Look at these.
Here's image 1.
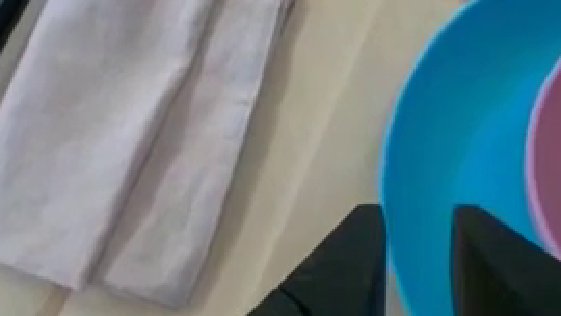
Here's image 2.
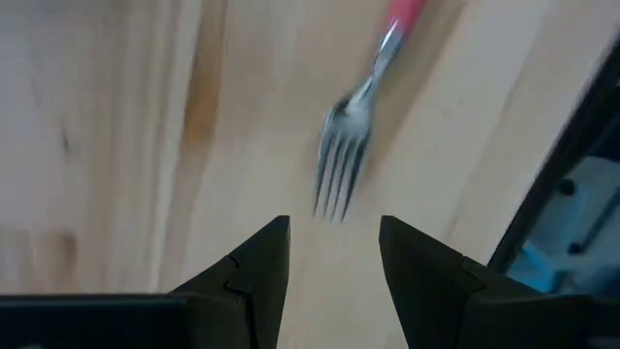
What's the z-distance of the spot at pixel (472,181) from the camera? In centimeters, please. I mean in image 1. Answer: 34.9 cm
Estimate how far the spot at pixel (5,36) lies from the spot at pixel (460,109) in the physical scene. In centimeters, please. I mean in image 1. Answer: 25.2 cm
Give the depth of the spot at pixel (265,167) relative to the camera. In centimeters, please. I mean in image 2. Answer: 17.9 cm
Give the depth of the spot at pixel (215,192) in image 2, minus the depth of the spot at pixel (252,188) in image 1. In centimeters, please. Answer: -18.5 cm
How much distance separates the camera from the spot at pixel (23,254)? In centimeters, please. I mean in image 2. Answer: 17.0 cm
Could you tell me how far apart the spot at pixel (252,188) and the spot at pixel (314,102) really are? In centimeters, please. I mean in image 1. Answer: 5.7 cm
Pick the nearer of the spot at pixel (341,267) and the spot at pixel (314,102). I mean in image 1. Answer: the spot at pixel (341,267)
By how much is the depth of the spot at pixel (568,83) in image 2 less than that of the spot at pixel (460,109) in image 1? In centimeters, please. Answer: 15.2 cm
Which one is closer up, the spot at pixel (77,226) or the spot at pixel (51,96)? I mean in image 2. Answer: the spot at pixel (51,96)
